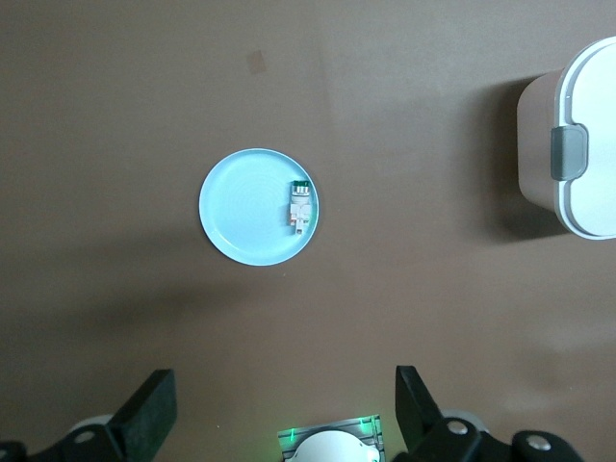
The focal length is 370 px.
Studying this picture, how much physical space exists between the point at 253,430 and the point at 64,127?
0.608 meters

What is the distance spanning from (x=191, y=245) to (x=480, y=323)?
520 mm

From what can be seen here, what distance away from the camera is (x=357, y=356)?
0.668 meters

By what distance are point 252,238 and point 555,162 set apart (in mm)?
431

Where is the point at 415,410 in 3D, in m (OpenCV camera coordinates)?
(0.034, 0.057, 0.120)

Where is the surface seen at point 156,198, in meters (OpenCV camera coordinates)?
(-0.242, -0.057, 0.583)

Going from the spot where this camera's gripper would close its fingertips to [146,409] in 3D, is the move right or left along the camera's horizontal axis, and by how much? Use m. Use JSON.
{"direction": "left", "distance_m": 0.045}

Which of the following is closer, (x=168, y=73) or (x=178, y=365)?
(x=168, y=73)

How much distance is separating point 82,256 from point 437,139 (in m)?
0.597

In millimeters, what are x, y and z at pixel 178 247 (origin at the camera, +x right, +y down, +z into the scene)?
(-215, 21, 604)

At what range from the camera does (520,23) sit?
54.1cm

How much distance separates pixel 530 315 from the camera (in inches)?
26.05

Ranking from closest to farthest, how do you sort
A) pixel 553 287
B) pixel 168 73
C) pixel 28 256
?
pixel 168 73, pixel 28 256, pixel 553 287

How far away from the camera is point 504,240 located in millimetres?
624

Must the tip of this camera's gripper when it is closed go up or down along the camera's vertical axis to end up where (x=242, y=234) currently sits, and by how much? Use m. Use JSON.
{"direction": "up", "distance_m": 0.063}

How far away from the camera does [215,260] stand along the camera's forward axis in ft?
2.007

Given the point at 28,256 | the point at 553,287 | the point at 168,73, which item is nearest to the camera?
the point at 168,73

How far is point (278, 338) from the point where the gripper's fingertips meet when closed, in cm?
50.5

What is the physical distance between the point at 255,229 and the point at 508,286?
0.447m

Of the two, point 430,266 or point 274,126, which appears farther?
point 430,266

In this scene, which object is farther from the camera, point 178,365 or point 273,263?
point 178,365

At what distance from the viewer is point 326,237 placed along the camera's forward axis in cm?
61.0

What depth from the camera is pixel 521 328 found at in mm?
668

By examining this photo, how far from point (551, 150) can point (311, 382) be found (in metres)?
0.525

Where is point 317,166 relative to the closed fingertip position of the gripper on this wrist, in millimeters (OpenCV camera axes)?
(20, -168, 417)

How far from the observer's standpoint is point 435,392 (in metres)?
0.694

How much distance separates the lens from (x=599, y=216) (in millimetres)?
461
